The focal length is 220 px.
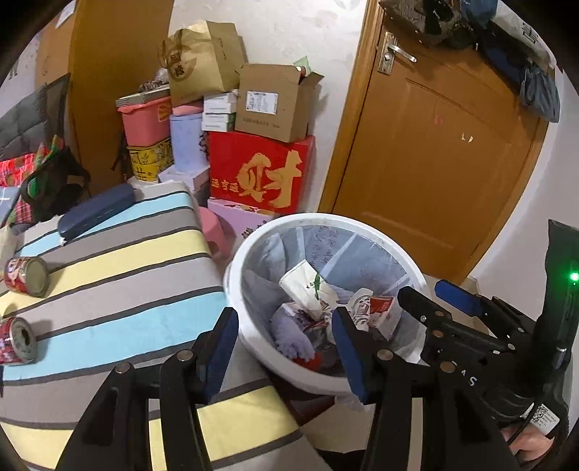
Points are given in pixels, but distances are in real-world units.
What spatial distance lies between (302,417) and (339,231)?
1.077ft

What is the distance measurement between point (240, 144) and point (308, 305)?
0.665 meters

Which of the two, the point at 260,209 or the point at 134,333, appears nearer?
the point at 134,333

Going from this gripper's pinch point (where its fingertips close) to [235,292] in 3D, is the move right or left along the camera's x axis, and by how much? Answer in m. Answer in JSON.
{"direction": "left", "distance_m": 0.048}

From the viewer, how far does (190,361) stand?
7.1 centimetres

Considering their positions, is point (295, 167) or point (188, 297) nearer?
point (188, 297)

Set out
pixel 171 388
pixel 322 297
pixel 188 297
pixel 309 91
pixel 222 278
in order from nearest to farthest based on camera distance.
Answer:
1. pixel 171 388
2. pixel 188 297
3. pixel 222 278
4. pixel 322 297
5. pixel 309 91

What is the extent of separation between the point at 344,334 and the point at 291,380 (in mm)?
94

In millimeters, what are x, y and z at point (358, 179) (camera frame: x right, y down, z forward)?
(288, -301, 829)

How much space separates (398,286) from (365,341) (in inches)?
8.99

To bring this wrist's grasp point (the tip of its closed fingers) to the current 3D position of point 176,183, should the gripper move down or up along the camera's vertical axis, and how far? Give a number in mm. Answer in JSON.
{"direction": "up", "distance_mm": 158}

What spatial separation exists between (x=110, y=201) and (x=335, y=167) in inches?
30.96

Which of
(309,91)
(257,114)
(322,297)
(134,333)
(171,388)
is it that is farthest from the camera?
(257,114)

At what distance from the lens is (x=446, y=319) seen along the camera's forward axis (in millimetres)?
112

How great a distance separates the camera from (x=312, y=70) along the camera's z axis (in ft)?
2.022

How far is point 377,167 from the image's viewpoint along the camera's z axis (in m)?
0.771

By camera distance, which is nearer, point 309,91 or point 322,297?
point 322,297

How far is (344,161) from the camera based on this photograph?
0.800m

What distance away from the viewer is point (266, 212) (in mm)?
905

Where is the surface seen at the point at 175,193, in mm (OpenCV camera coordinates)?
(-179, -97, 317)

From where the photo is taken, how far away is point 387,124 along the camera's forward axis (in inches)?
25.30

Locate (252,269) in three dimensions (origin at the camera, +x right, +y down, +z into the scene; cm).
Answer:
(-4.2, 1.8, 26.7)

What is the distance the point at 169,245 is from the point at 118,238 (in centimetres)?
8.5

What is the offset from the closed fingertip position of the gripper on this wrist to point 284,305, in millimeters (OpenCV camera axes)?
(-3, 38, 182)

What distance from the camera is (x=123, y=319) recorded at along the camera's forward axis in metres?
0.163

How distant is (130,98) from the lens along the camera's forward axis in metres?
0.552

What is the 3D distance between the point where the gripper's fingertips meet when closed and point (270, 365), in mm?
64
